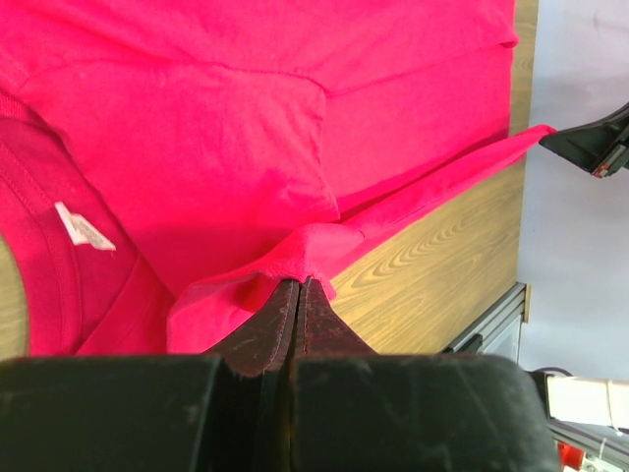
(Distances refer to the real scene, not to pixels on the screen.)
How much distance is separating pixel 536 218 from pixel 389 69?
20.19 inches

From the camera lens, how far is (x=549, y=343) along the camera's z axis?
0.811 m

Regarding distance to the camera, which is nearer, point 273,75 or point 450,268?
point 273,75

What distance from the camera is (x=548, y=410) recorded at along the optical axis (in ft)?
1.651

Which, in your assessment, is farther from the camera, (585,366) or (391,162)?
(585,366)

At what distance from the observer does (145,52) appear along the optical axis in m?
0.220

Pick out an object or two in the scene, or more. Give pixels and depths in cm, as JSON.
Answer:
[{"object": "neck label", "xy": [84, 226], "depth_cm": 21.7}]

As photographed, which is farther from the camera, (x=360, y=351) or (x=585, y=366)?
(x=585, y=366)

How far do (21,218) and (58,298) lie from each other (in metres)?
0.049

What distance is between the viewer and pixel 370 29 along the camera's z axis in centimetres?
35.4

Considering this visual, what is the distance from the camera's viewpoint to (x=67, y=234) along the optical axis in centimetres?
21.6

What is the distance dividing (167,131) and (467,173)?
0.364m

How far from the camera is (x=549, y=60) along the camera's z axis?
640 mm

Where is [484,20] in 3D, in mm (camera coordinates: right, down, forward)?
(212, -281, 484)

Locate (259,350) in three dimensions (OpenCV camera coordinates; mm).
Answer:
(-12, 22, 78)

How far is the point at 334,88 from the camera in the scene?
0.334 m

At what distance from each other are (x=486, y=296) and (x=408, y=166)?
0.365 metres

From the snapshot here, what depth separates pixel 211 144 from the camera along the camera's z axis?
0.263m
